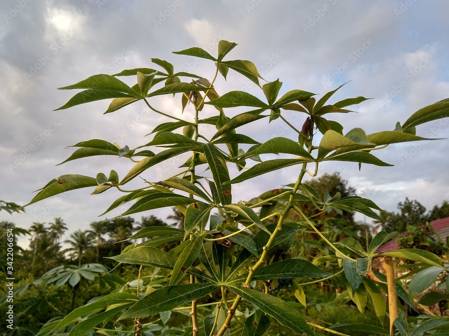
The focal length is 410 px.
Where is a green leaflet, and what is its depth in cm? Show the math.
Pixel: (168, 299)
Opposite edges: (118, 318), (217, 285)
Size in pixels = √((217 − 118)² + (318 − 285)²) = 104 px
Real size ≈ 15.0 cm
Depth = focal length × real size ÷ size in pixels = 410 × 15.0 ÷ 104 = 59.1 cm
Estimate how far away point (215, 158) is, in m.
0.602
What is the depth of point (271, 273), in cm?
60.1
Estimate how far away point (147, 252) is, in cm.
60.0
